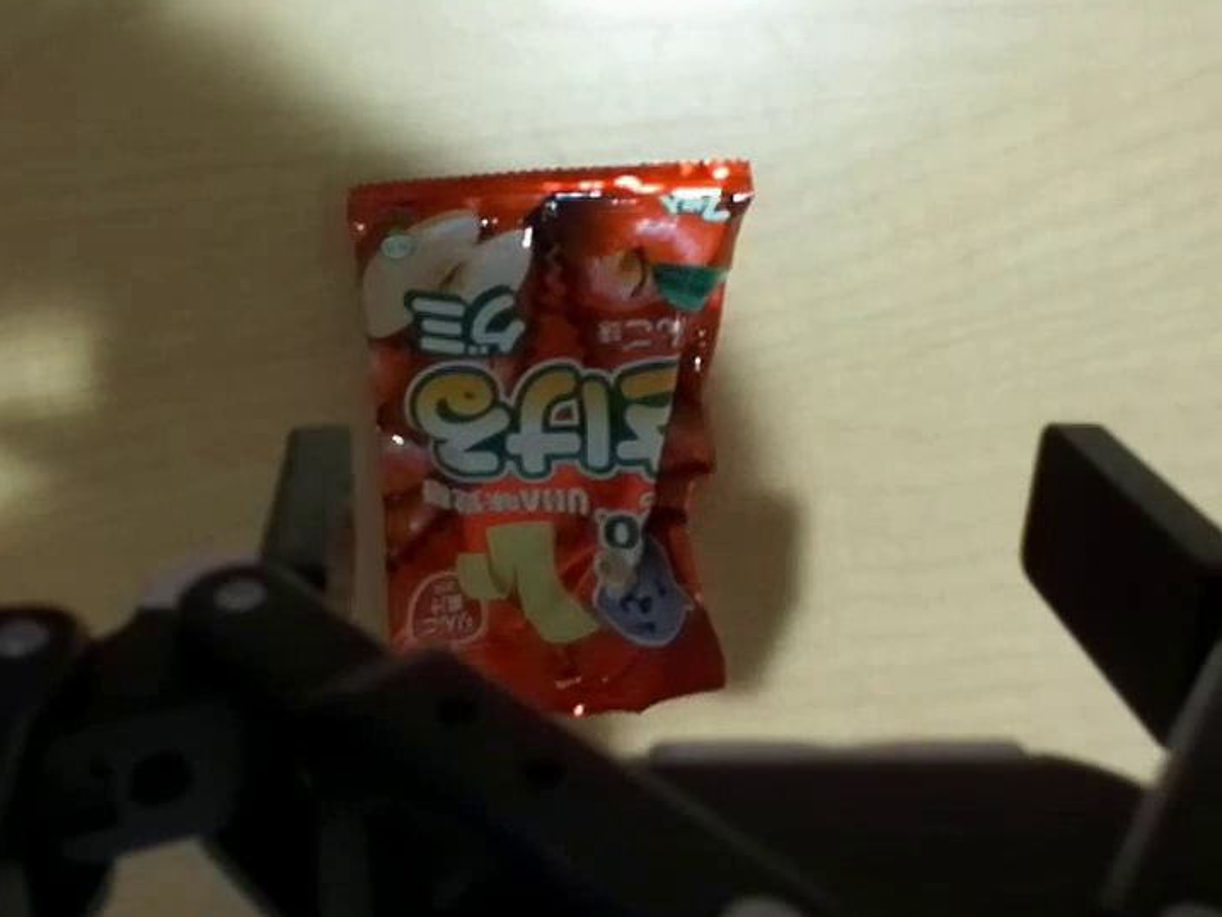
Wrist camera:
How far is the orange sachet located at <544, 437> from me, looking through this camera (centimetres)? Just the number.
33.1
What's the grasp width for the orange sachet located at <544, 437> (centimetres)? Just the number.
9.0
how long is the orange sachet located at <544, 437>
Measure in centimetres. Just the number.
15.1
